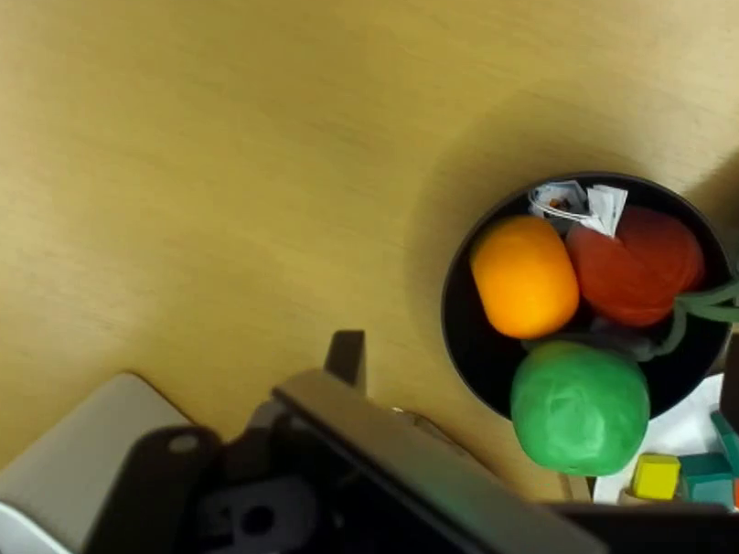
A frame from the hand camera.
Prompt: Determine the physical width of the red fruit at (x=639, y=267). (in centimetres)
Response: 6.9 cm

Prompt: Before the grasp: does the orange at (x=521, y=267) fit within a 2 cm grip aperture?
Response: no

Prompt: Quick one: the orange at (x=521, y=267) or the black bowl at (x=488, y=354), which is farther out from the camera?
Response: the black bowl

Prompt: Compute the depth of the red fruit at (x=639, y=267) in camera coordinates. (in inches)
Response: 14.6 in

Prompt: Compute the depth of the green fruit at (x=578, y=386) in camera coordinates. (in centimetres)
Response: 35.6 cm

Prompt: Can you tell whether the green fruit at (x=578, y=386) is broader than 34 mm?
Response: yes

